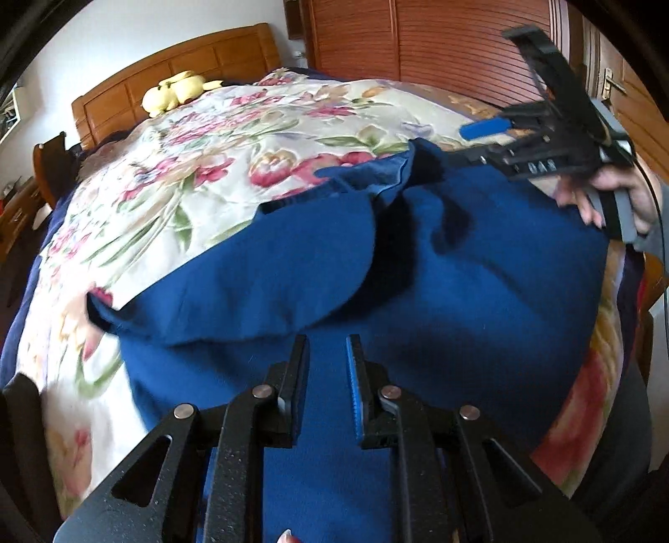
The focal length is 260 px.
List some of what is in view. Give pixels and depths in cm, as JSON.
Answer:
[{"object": "floral quilted bedspread", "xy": [200, 138], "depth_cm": 62.1}]

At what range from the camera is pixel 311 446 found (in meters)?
0.12

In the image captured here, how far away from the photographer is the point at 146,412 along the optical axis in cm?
13.1

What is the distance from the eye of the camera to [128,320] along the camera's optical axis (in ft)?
0.51

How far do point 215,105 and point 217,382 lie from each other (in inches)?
50.27

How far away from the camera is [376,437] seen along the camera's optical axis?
64 mm

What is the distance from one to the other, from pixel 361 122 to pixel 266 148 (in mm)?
234

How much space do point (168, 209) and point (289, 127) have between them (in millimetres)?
331

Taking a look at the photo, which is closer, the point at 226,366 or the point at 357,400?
the point at 357,400

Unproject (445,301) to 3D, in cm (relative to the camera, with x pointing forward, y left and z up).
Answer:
(15.5, -7.6, -1.4)

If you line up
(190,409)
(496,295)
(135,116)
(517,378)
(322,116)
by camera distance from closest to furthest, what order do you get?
1. (190,409)
2. (517,378)
3. (496,295)
4. (322,116)
5. (135,116)

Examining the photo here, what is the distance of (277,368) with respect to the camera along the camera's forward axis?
94 mm

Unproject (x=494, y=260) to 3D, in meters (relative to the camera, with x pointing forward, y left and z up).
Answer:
(0.170, -0.127, 0.015)

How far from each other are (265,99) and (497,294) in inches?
40.84

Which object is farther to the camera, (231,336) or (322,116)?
(322,116)

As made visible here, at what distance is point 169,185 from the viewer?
0.42 m

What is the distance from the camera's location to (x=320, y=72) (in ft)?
3.88

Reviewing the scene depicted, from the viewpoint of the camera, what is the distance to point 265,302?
0.501 feet
